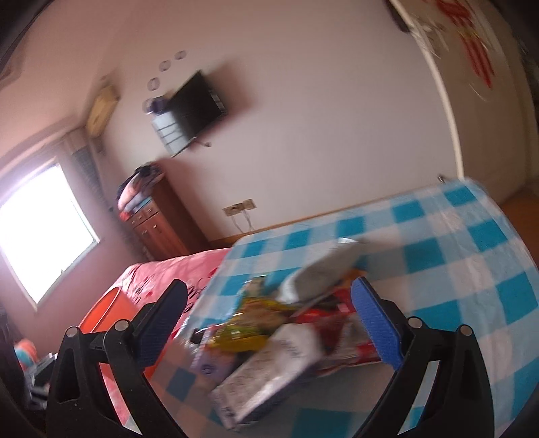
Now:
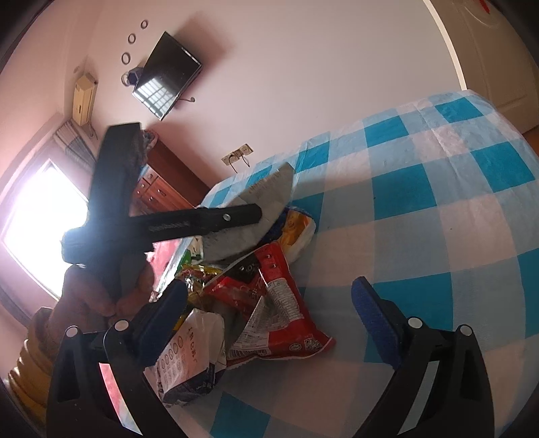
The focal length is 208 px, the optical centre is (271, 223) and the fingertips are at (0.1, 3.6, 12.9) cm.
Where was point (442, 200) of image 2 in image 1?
[449, 260]
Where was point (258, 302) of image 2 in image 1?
[345, 327]
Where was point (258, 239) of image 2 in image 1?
[328, 285]
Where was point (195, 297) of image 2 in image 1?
[276, 322]
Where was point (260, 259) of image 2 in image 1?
[340, 299]
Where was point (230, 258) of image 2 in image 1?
[309, 297]
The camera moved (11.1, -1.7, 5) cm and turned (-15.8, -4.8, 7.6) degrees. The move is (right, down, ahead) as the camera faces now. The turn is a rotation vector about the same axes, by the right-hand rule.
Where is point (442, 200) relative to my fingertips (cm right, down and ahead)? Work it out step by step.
Same point in image 1: (449, 260)
Lens distortion: too large to triangulate
Depth by eye ≈ 12.8 cm
Right of the camera ≈ 14.1 cm
Down from the camera ≈ -1.9 cm
Offset = (right, down, depth) − fingertips = (14.1, -1.9, 12.8) − (0.1, 3.6, 12.9) = (14.0, -5.5, -0.1) cm
Would closing now pinch that exact spot? no
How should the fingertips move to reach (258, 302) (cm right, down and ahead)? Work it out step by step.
Same point in image 1: (345, 327)
Lens distortion: too large to triangulate
Depth by eye ≈ 14.9 cm
Right of the camera ≈ -1.0 cm
Down from the camera ≈ 6.0 cm
Offset = (right, down, depth) − fingertips = (-1.0, 6.0, 14.9) − (0.1, 3.6, 12.9) = (-1.1, 2.4, 2.0) cm
Would closing now pinch that exact spot? no
